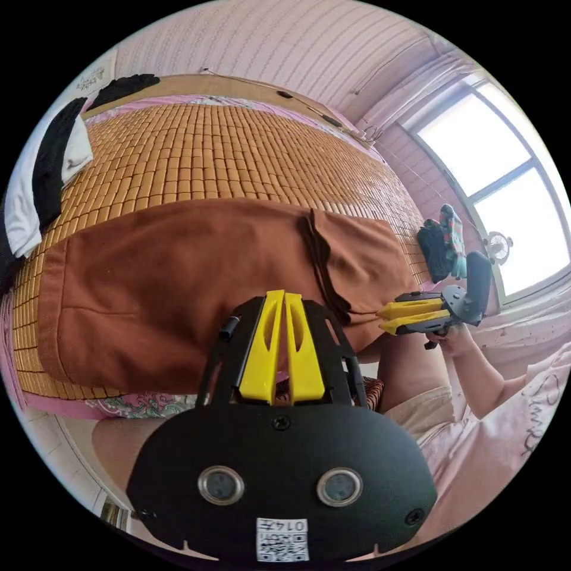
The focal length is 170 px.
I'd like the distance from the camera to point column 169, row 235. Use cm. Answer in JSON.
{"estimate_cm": 16.5}

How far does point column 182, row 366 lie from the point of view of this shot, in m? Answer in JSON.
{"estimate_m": 0.146}

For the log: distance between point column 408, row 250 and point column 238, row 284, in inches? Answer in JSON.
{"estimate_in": 25.0}

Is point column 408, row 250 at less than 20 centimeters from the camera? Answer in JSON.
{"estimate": false}

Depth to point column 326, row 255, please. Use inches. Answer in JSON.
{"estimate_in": 10.3}

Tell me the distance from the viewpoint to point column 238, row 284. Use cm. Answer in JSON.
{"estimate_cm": 19.5}

